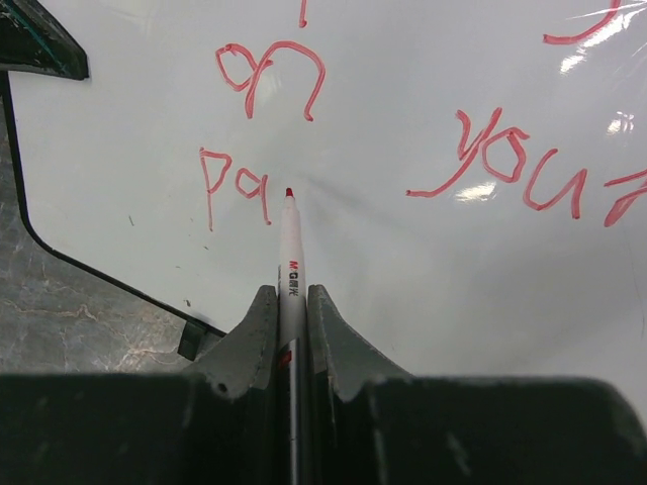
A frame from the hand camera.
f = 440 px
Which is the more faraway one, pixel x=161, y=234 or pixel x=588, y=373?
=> Pixel x=161, y=234
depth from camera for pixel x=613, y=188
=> 16.5 centimetres
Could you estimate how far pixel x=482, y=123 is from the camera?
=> 16.6 centimetres
